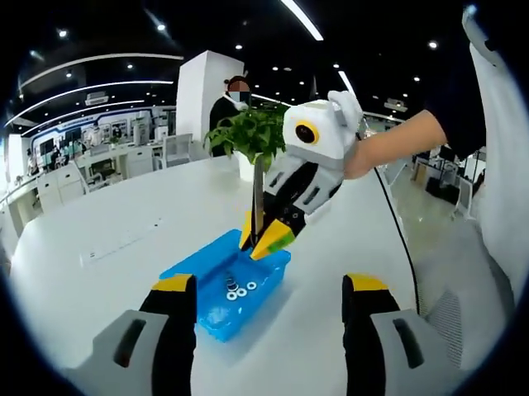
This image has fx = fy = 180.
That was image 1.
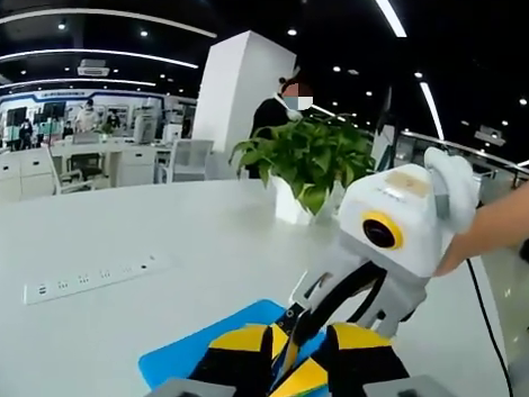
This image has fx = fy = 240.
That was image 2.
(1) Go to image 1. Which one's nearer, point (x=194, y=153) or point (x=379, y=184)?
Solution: point (x=379, y=184)
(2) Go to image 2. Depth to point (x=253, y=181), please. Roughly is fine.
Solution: approximately 1.28 m
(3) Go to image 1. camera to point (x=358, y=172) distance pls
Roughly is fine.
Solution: approximately 0.22 m
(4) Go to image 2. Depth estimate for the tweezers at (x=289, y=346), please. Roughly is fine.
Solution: approximately 0.13 m
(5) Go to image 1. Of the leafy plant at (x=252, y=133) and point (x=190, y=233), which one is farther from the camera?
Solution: the leafy plant at (x=252, y=133)
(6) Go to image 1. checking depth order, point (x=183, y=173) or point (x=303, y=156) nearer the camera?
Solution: point (x=303, y=156)
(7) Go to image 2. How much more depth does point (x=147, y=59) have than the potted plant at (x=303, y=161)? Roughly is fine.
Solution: approximately 3.46 m
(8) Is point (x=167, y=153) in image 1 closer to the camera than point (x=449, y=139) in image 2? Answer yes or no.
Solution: yes
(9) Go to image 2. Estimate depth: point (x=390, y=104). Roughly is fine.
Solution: approximately 1.60 m
